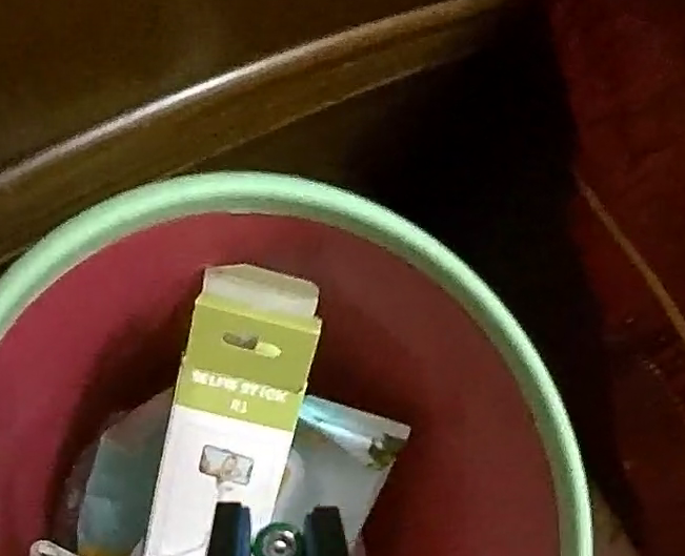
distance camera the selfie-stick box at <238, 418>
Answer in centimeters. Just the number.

25.4

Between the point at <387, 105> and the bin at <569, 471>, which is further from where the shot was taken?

point at <387, 105>

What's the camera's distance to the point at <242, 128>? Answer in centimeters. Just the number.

25.4

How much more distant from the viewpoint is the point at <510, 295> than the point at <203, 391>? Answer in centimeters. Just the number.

22.7

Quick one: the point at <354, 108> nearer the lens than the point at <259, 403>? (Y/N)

N

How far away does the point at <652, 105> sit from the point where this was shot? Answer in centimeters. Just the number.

31.1

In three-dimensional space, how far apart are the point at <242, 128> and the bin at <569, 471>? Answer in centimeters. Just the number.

18.7

